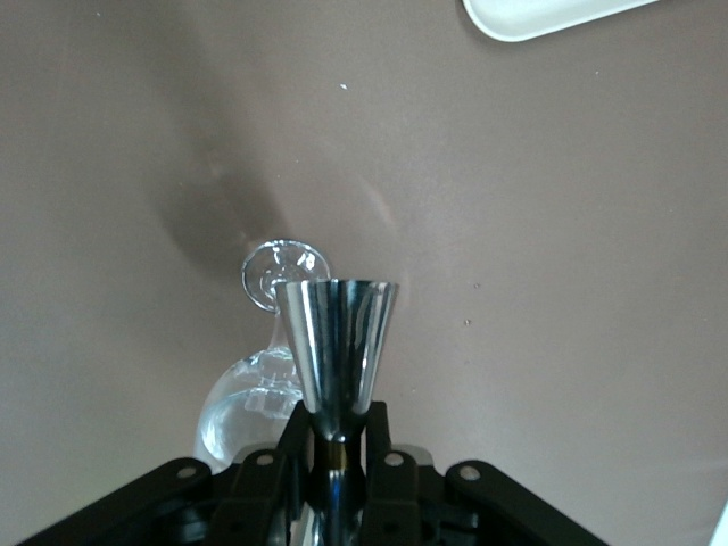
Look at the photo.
| the surface at (88, 438) compared to the surface at (598, 32), nearer | The surface at (598, 32). |
| depth of the surface at (708, 274) | 15.2 inches. |
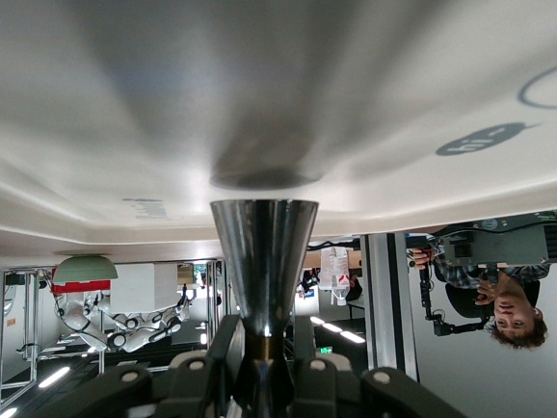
| the surface at (363, 275) compared to the surface at (476, 85), nearer | The surface at (476, 85). |
| depth of the surface at (489, 99) | 2.9 inches. |
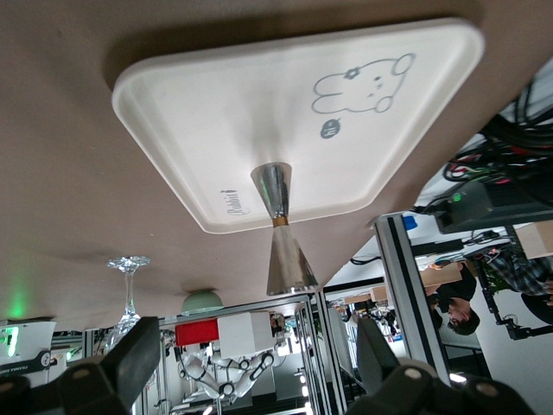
| the surface at (73, 98) compared to the surface at (213, 309), nearer | The surface at (73, 98). |
| depth of the surface at (126, 161) | 10.5 inches. |
